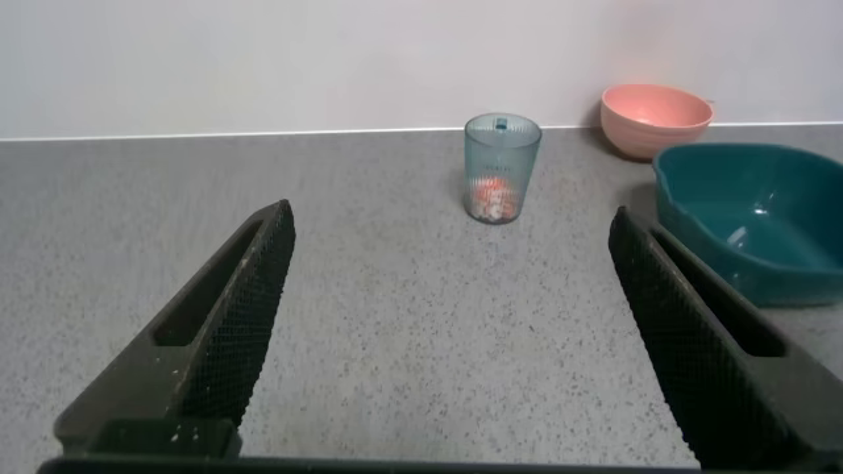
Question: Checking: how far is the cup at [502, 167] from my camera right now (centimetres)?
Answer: 45.4 cm

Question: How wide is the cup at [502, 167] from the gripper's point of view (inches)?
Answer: 3.0 in

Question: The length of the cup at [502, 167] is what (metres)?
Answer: 0.129 m

